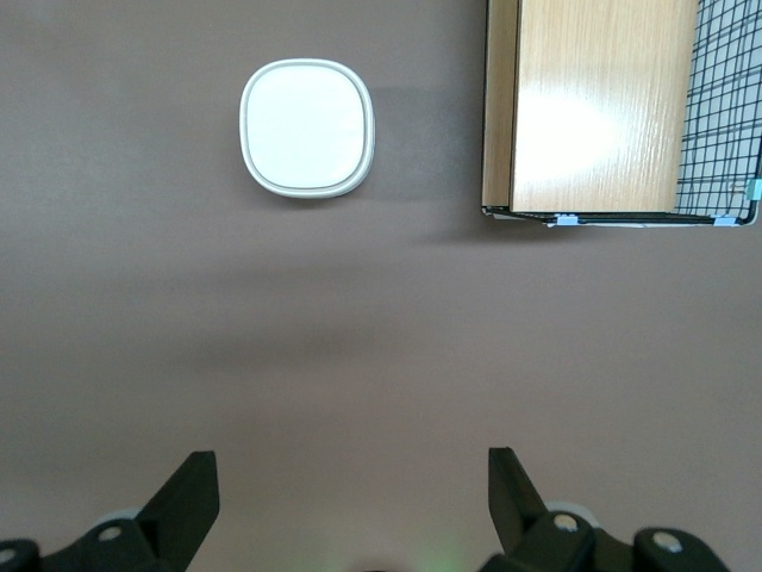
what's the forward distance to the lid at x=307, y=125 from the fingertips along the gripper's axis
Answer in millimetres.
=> In the pointing direction, the distance still to close between the jaws and the lid at x=307, y=125 is 324 millimetres.
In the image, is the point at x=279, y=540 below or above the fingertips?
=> The point at x=279, y=540 appears below the fingertips in the image.
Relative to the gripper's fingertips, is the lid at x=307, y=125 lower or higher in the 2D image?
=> The lid at x=307, y=125 is higher in the 2D image.
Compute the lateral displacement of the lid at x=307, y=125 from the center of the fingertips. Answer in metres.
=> The horizontal offset in the image from the tool tip to the lid at x=307, y=125 is 0.070 metres to the left.
